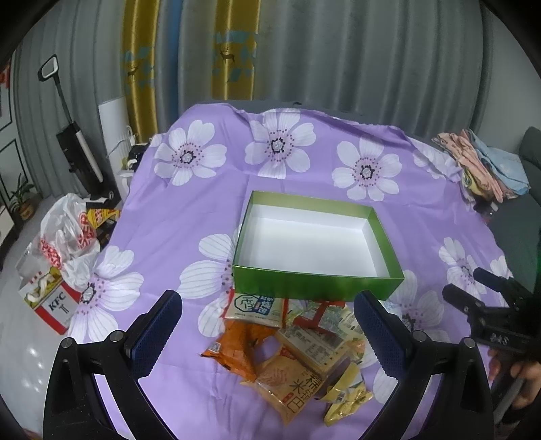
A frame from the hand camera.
Say how far the open green box near 318,284 is from the orange bag near 243,349. (in centimeters)
The actual distance between the open green box near 318,284 and the orange bag near 243,349 is close to 13.8 cm.
How far away does the orange bag near 243,349 sit from the point where this was shot in centimeters?
The camera sees the orange bag near 243,349 at a depth of 22.0 cm.
Which would the camera see as farther away: the purple cloth near 189,217 or the open green box near 318,284?
Seen from the camera, of the purple cloth near 189,217 and the open green box near 318,284 the further one is the purple cloth.
I need to know which is nearer the camera, point 278,395 or point 399,172.
For point 278,395 versus point 399,172, closer to the camera is point 278,395.
